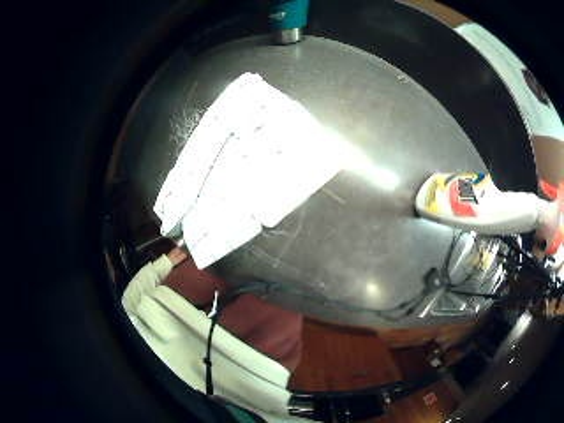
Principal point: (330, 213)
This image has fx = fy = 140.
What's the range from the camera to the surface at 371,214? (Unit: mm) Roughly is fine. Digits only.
248

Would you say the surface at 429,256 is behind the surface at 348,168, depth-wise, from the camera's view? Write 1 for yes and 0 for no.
1

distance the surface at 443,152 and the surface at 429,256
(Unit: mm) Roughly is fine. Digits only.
243

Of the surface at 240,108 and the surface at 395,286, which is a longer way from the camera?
surface at 395,286

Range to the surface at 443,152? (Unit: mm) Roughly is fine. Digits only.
242

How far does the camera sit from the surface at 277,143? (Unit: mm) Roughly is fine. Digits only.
206

